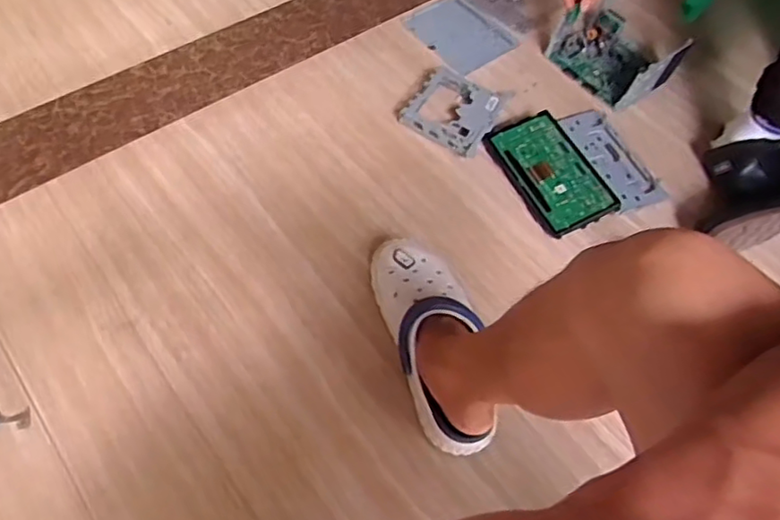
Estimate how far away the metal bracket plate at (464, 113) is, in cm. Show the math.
Edge pixels: (421, 83), (495, 125)
Actual size ≈ 14.8 cm
Size in pixels = √((495 − 421)² + (125 − 83)²) = 85 px
Focal length ≈ 620 px
Depth = focal length × actual size / size in pixels = 620 × 14.8 / 85 = 108.0 cm
